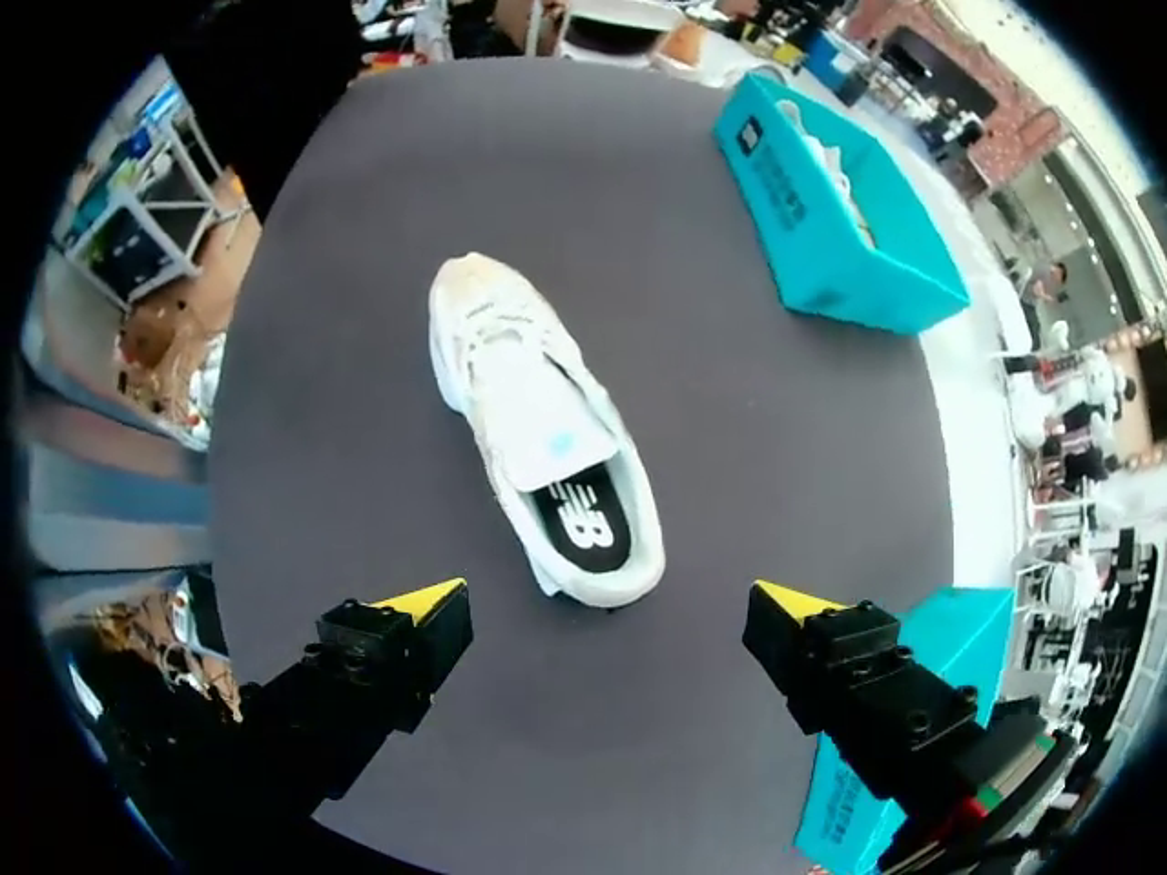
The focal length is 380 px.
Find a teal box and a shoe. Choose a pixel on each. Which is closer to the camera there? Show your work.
Teal box: pixel (898, 283), depth ≈ 31.6 cm
Shoe: pixel (507, 363), depth ≈ 23.3 cm
Compare the depths: 23.3 < 31.6
Closer to the camera: shoe
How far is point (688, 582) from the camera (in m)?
0.318
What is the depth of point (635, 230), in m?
0.372
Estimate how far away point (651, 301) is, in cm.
35.8
